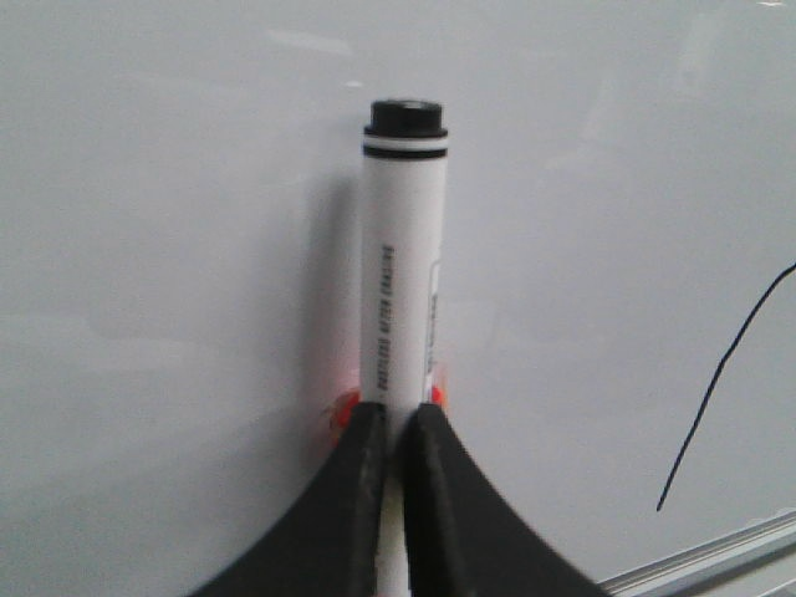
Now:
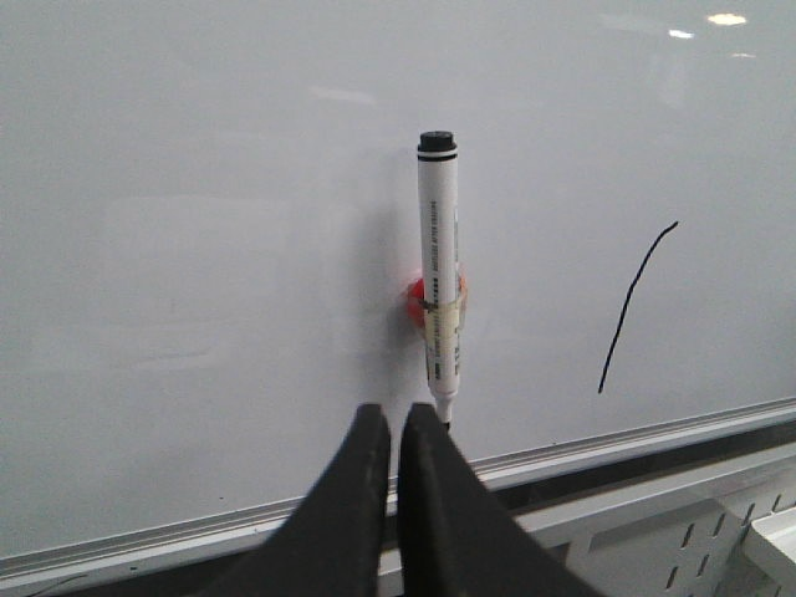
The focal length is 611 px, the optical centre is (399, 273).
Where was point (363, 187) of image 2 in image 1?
[245, 211]
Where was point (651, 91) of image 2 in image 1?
out of view
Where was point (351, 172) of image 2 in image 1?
[214, 180]
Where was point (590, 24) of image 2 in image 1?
out of view
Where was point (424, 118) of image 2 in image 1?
[378, 71]
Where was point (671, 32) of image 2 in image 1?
out of view
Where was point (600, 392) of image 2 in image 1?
[659, 509]
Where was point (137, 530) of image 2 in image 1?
out of view
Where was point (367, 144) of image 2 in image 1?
[249, 123]
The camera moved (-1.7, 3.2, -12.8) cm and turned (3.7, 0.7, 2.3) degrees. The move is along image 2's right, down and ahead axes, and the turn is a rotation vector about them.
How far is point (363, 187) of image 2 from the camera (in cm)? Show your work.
Same point in image 1: (245, 211)
Lens distortion: small
With the camera's turn undone = (245, 211) rotated by (-3.7, -0.7, -2.3) degrees = (236, 257)
Parallax in x = 236 - 363 = -127 px
Pixels from centre = 236 - 399 = -163 px
Depth = (focal length * move right - pixels from centre * move ahead) / parallax = (611 * (-1.7) - (-163) * (-12.8)) / (-127) = (-1038.7 - 2086.4) / (-127) = -3125.1 / (-127) = 24.6 cm
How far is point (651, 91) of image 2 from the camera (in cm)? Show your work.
Same point in image 1: out of view, so can't triangulate
Depth ~ 30.2 cm
